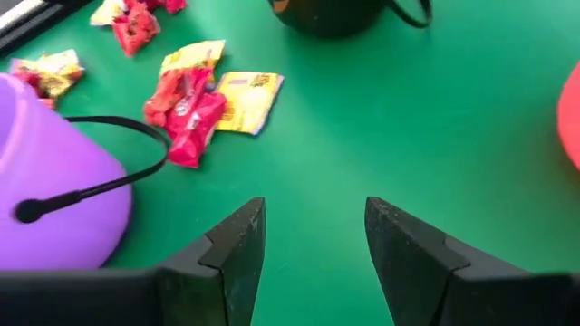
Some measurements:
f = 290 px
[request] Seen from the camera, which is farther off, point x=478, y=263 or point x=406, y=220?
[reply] point x=406, y=220
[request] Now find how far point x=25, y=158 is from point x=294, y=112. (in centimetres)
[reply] 21.4 centimeters
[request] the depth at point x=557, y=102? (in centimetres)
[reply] 23.7 centimeters
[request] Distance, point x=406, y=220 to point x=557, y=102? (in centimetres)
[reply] 24.9 centimeters
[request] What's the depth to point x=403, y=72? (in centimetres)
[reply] 28.9 centimeters
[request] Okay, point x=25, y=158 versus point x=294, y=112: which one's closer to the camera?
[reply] point x=25, y=158
